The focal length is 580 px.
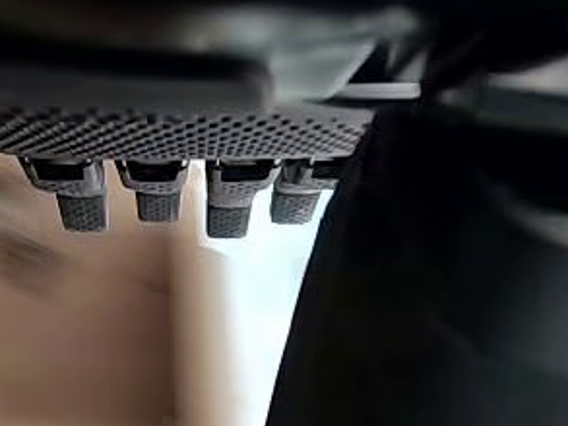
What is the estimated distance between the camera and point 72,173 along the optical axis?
12.2 cm

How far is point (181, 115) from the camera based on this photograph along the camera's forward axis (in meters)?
0.063

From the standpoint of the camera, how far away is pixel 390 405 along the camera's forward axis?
5.0 centimetres

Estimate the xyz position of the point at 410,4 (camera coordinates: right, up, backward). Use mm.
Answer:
(9, 16, -51)

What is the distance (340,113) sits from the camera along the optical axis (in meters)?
0.070

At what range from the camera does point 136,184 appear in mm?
154

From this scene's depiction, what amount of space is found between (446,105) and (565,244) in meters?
0.014

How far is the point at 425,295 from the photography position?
49 millimetres

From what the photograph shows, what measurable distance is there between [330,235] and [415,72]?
0.051 feet

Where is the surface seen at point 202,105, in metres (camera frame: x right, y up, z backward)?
(-0.008, 0.010, -0.059)

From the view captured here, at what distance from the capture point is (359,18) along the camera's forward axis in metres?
0.052

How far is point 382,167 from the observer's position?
0.053 metres

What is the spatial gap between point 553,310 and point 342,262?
0.017 meters

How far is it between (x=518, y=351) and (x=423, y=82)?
25mm

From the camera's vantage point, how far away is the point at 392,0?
51 mm

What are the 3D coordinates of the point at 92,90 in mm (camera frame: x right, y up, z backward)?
(-18, 12, -56)
